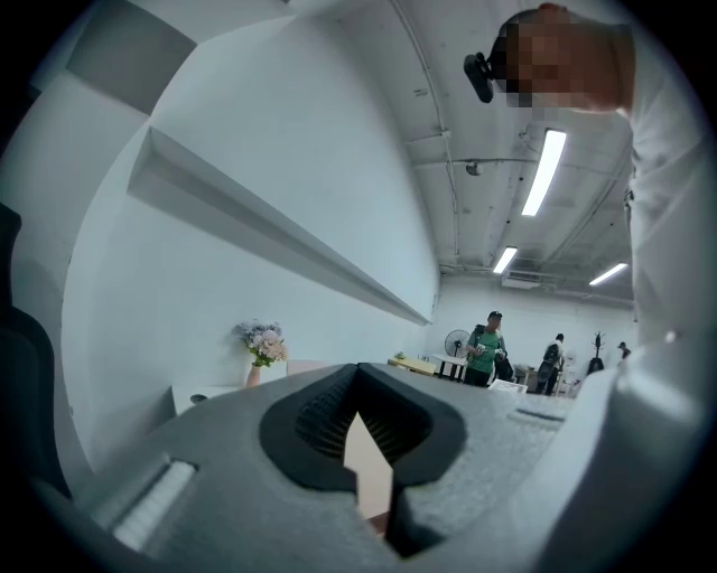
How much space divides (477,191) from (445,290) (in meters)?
3.079

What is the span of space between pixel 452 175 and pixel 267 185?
2076mm

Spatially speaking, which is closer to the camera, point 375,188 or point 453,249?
point 375,188

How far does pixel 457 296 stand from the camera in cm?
442.4

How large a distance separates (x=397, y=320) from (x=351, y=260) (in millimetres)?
1507

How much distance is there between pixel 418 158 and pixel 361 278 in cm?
168.8

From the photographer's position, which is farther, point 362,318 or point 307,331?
point 362,318

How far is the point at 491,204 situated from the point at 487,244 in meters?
1.232

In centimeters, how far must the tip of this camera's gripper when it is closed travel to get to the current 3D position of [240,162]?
63.5

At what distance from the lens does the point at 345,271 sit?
116.7 cm

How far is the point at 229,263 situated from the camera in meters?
0.556

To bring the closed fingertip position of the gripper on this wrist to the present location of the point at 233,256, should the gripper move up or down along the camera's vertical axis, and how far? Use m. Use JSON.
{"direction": "up", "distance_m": 0.159}

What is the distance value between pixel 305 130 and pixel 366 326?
144.2cm

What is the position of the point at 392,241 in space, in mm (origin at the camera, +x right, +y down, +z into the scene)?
(300, -371, 1416)

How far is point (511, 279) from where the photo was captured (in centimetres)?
353.6

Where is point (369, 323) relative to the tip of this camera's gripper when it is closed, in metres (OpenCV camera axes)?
(0.098, 0.319, 1.436)

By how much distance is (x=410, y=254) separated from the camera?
1.895 metres

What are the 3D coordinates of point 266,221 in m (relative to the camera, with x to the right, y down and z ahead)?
(-0.397, -0.274, 0.657)

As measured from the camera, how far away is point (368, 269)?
1.108 metres

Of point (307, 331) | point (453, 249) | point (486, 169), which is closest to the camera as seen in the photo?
point (307, 331)

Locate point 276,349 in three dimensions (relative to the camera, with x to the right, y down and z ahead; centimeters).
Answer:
(-31.4, 25.4, 59.2)

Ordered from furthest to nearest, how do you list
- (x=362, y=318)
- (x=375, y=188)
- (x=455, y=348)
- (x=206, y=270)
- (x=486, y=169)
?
1. (x=455, y=348)
2. (x=486, y=169)
3. (x=362, y=318)
4. (x=375, y=188)
5. (x=206, y=270)

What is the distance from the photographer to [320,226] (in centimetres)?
72.3

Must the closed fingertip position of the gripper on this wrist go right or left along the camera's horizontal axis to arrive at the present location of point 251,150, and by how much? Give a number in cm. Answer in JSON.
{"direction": "left", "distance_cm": 35.3}

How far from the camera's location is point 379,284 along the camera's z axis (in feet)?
4.384

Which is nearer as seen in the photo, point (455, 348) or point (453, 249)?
point (453, 249)

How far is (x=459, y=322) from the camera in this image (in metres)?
4.200
